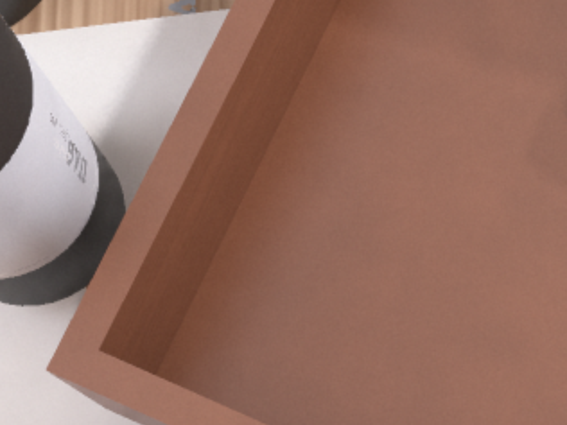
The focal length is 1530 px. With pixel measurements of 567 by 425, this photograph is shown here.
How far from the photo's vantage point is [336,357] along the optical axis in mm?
487

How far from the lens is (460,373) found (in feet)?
1.581

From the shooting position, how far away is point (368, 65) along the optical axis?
512 millimetres

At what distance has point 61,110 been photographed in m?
0.433

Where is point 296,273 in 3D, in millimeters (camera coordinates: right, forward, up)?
(4, 496, -20)

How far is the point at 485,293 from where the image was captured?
48.8 cm

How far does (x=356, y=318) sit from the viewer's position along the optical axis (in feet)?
1.608

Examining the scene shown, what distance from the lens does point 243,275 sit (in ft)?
1.633

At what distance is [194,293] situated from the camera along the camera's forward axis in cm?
49.6

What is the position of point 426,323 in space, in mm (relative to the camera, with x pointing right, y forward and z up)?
(45, 487, -36)

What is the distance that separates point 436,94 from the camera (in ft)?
1.664

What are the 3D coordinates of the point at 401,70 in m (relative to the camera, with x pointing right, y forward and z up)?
(0.039, 0.511, 0.047)
